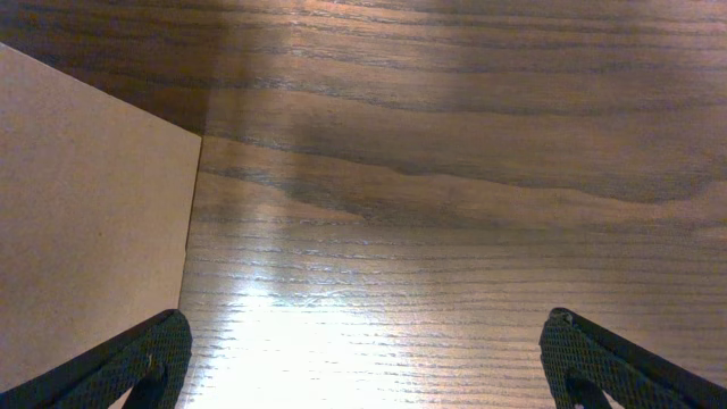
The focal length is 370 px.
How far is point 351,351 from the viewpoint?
14.9 centimetres

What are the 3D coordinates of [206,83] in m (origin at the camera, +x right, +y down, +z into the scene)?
(-0.063, -0.049, 0.151)

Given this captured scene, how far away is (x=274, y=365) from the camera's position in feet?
0.488

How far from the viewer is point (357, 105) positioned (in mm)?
151

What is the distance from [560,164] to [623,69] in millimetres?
48

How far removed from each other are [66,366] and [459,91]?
0.484 feet

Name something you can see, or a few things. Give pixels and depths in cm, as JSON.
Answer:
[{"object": "container", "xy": [92, 227], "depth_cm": 9.3}]

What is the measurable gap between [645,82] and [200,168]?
0.615 feet

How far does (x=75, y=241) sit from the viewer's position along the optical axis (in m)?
0.087

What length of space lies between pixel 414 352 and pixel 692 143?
5.66 inches

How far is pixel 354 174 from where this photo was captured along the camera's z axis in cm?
15.0

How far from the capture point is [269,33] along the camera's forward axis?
15.1cm

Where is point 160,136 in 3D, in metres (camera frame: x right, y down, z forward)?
(-0.065, -0.022, 0.119)

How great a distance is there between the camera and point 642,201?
151mm

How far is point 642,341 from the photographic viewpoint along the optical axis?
150mm
